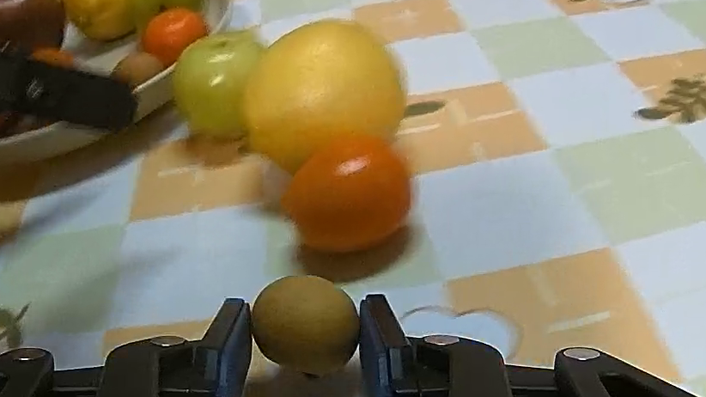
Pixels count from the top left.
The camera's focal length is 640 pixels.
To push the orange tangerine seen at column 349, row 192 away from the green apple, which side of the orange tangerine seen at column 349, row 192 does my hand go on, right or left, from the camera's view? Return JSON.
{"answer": "left"}
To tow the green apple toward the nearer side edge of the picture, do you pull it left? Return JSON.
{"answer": "yes"}
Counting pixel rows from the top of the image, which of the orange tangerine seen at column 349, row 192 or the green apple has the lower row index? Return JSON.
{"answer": "the green apple"}
